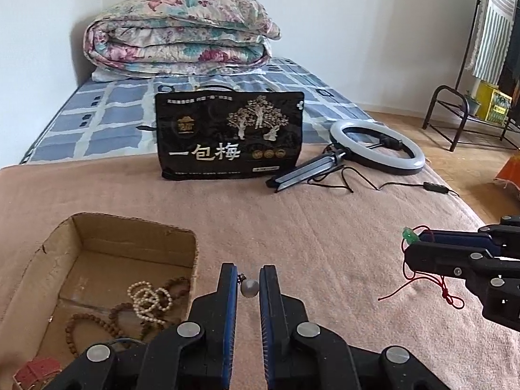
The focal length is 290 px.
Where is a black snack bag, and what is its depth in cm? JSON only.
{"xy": [229, 140], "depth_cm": 45.6}
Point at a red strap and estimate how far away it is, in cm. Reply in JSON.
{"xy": [33, 374], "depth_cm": 15.4}
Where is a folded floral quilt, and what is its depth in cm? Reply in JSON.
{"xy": [179, 36], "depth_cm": 92.7}
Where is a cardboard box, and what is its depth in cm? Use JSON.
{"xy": [132, 226], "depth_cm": 31.2}
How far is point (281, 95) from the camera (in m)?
0.431
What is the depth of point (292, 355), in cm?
7.3
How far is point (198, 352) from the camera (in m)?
0.073
